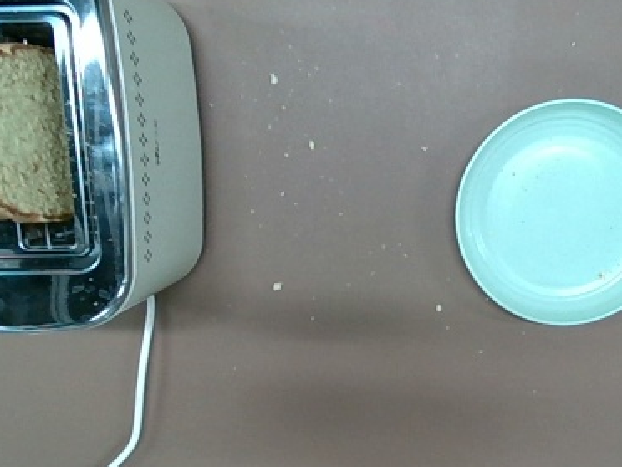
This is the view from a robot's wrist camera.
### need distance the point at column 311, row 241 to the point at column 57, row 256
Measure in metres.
Approx. 0.226 m

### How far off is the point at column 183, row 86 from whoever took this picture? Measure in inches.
Approx. 21.5 in

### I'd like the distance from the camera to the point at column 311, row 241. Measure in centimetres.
Approx. 59.7 cm

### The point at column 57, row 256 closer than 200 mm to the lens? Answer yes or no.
No

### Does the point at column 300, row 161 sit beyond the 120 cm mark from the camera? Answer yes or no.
No

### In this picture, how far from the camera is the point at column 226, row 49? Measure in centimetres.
Approx. 58.6 cm

